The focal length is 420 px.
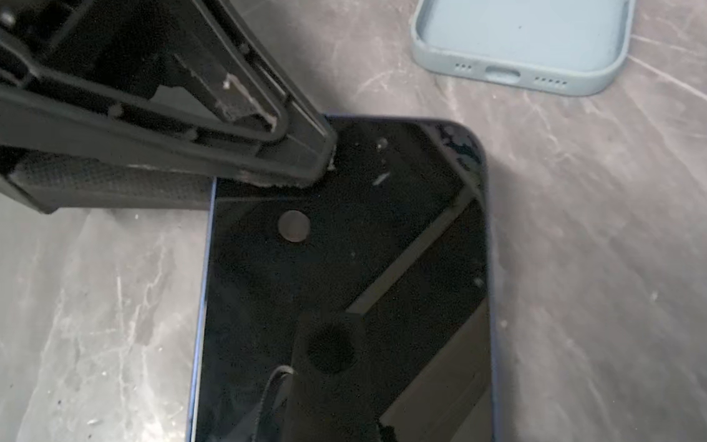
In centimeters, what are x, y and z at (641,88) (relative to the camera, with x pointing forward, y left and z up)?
(15.2, -9.9, 4.2)

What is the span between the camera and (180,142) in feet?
0.307

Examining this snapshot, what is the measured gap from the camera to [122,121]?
92 mm

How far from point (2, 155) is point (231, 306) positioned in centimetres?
6.7

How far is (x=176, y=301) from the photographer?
0.449 feet

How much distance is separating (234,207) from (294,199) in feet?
0.052

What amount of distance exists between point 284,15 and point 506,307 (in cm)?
14.7

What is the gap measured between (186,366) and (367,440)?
0.214 feet

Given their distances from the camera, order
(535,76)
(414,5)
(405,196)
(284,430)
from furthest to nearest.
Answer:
(414,5)
(535,76)
(405,196)
(284,430)

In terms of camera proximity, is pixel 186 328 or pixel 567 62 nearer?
pixel 186 328

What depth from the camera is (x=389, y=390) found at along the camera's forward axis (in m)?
0.097

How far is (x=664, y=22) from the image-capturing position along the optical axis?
0.534ft

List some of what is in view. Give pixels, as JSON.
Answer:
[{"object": "phone", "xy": [346, 338]}]

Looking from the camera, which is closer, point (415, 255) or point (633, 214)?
point (415, 255)

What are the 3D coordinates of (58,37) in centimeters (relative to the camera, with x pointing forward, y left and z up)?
(9.1, 6.5, 3.7)

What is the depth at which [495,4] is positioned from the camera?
0.176 m

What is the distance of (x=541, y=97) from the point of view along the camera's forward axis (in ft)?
0.509

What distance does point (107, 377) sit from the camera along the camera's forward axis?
0.420ft
